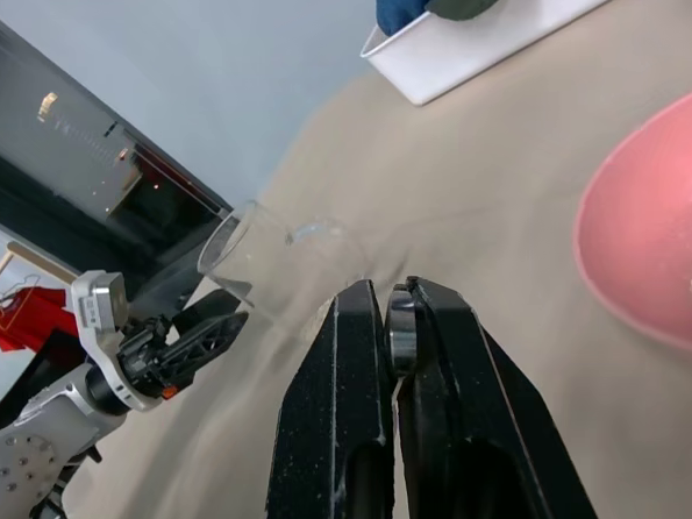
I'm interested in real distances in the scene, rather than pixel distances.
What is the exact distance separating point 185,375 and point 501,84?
0.367 metres

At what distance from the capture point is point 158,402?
1.185 ft

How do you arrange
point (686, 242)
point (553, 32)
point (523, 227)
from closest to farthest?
1. point (686, 242)
2. point (523, 227)
3. point (553, 32)

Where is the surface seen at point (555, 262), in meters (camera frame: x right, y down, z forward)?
(0.116, 0.001, 0.254)

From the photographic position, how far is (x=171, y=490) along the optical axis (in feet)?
1.316

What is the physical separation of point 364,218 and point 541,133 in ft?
0.586

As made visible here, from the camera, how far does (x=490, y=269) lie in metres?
0.287

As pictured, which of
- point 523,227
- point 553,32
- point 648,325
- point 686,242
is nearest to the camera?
point 648,325

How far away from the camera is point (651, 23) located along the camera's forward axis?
324 mm

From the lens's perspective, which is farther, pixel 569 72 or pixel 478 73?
pixel 478 73

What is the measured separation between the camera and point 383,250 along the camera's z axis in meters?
0.388

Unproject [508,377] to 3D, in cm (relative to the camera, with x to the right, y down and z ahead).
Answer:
(2.4, 1.7, 6.7)

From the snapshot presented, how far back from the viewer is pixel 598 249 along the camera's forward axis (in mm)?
194

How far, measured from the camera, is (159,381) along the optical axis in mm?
343

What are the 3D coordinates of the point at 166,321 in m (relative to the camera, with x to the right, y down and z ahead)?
(-0.148, 0.051, 0.378)

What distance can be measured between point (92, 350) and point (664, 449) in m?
0.351

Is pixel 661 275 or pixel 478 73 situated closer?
pixel 661 275

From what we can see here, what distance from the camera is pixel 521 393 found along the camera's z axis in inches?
2.55

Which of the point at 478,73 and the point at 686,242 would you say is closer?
the point at 686,242

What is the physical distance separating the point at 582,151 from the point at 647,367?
157 mm

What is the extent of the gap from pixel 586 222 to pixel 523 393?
0.161m

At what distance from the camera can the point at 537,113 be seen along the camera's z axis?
35.3 cm

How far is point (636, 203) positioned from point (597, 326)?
0.059 metres
